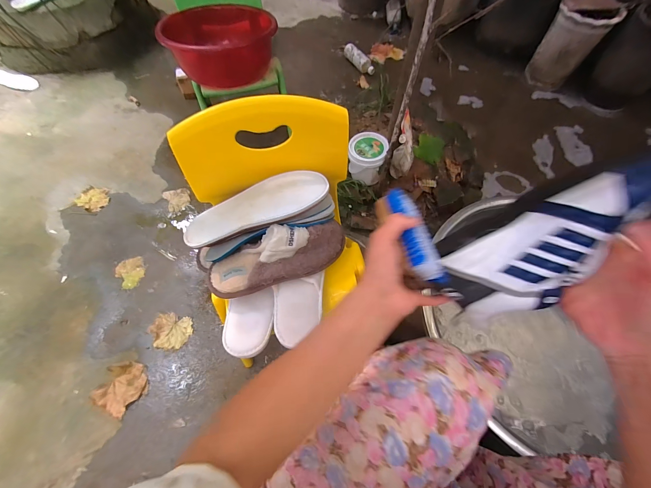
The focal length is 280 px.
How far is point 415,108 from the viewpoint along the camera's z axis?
103.9cm

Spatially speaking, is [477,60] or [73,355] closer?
[73,355]

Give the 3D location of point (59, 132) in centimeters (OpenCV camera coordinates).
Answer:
(-102.2, -42.7, 107.0)

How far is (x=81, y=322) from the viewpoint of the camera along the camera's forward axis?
0.76m

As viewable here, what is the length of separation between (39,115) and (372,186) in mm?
1329

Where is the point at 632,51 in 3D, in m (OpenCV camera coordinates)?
(1.076, -0.674, 0.975)

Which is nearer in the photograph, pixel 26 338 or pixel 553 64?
pixel 26 338

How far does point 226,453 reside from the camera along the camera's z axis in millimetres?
230

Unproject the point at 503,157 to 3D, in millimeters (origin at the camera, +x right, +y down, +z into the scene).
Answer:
(714, -348, 1117)

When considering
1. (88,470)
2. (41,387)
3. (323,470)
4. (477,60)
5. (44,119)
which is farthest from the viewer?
(477,60)

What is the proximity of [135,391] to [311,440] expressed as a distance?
565 mm

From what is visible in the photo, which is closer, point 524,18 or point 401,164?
point 401,164

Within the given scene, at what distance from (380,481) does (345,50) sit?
1548mm

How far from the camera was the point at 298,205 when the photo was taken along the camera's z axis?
488 mm

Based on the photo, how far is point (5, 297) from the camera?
0.78m

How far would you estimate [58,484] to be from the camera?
622 millimetres

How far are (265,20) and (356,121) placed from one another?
450mm

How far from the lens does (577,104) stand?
1.15 metres

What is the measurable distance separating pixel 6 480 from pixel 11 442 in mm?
71

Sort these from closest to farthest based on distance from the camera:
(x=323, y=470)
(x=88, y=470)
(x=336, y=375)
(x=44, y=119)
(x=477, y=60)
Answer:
(x=336, y=375)
(x=323, y=470)
(x=88, y=470)
(x=44, y=119)
(x=477, y=60)

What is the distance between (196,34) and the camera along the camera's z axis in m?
0.86

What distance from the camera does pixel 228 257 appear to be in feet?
1.71

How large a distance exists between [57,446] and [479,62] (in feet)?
6.29
